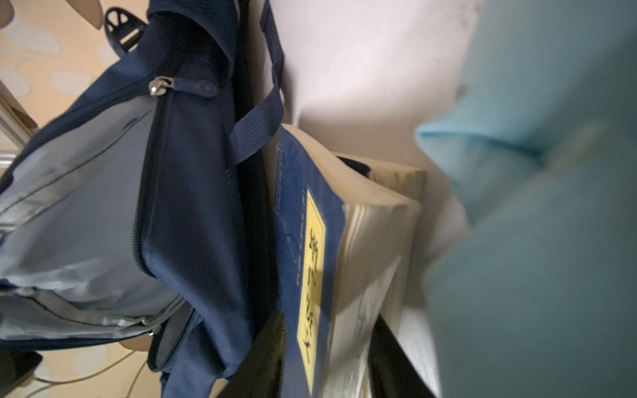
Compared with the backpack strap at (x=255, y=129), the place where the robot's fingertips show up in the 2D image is lower.
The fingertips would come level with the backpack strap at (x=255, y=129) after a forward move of 0.112 m.
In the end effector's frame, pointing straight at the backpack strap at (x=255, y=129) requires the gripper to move up.
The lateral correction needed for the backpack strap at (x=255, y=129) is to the left.
